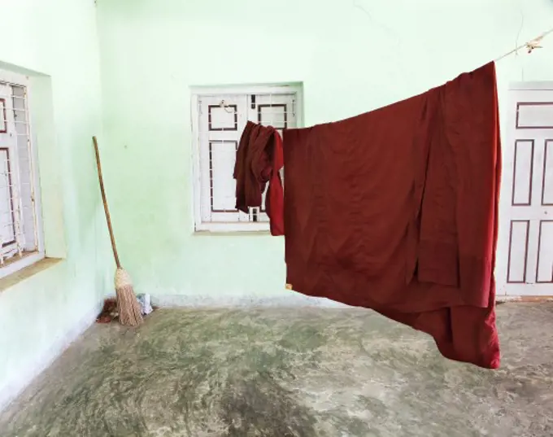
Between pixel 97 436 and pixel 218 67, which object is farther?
pixel 218 67

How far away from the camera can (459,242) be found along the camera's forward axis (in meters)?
1.25

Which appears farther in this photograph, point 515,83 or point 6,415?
point 515,83

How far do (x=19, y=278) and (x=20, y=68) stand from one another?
1.19m

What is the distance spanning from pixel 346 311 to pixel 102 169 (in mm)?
2289

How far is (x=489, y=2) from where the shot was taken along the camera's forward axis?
3.23 metres

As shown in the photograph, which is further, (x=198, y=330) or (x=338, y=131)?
(x=198, y=330)

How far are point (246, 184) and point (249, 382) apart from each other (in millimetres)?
1099

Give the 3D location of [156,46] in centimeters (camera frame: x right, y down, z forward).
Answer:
(-94, -135, 339)

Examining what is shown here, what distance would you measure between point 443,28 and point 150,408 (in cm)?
325

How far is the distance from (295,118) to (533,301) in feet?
8.23

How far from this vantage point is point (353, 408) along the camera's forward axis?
2.15 m

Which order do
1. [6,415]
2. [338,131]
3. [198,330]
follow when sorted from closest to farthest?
[338,131] → [6,415] → [198,330]

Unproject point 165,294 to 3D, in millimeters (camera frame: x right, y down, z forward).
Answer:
(-935, 644, 3637)

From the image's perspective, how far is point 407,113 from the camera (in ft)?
4.82

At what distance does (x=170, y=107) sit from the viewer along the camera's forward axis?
344 cm

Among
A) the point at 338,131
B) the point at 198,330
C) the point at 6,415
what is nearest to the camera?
the point at 338,131

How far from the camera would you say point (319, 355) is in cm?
272

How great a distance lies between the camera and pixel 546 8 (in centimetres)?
323

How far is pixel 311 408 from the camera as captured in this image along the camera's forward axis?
215cm

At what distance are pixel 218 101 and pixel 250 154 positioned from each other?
1538 millimetres

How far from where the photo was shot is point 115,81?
345 cm

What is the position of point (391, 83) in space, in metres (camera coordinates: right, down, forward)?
(0.90, -1.05, 3.37)
